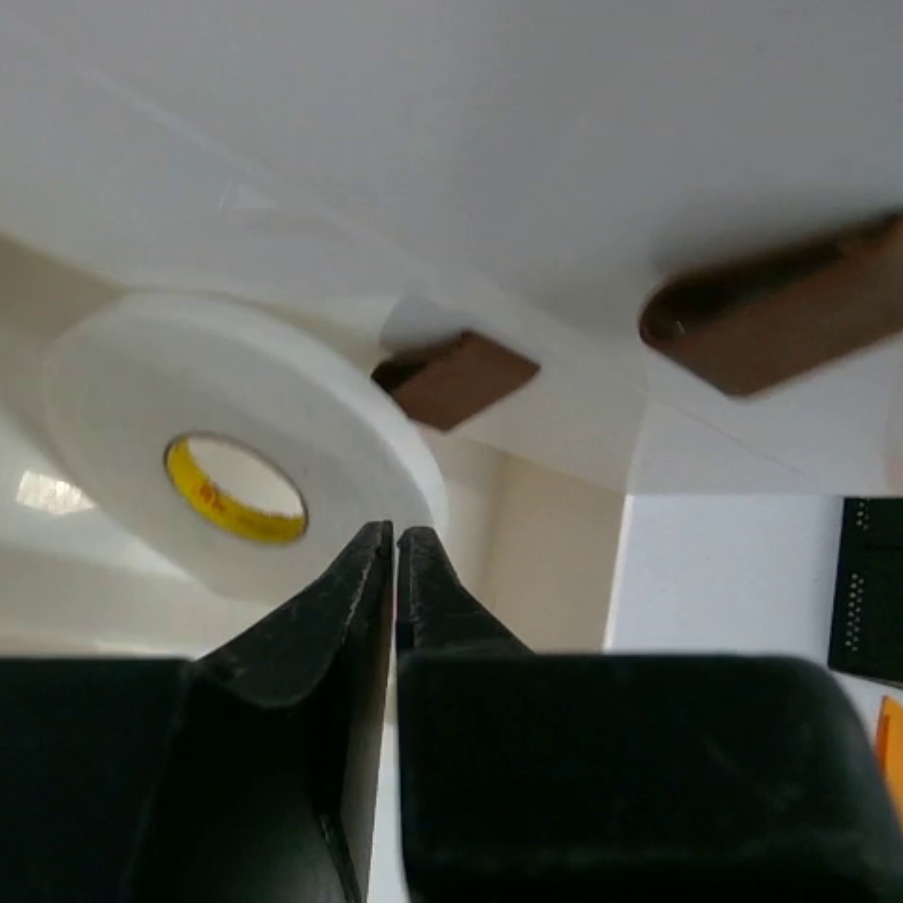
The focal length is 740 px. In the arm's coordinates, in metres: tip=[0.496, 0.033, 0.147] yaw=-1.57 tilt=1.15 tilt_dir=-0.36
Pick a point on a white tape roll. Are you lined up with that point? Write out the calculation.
White tape roll: at (160, 375)
Spot straight below the gripper: (187, 548)
Error right in the picture ~ -0.042 m
Error up in the picture ~ 0.032 m
Picture right, in the arm's axes = (cos(yaw), sin(yaw)) = (cos(-1.57), sin(-1.57)) = (0.001, -1.000)
Picture up, in the arm's axes = (-sin(yaw), cos(yaw)) = (1.000, 0.001)
Move = error right * picture right + error up * picture up = -0.042 * (0.001, -1.000) + 0.032 * (1.000, 0.001) = (0.032, 0.042) m
New position = tip + move = (0.496, 0.033) + (0.032, 0.042) = (0.528, 0.075) m
Distance to move = sqrt(0.032**2 + 0.042**2) = 0.053 m
Lined up (within 0.02 m)? 0.053 >= 0.02, so no
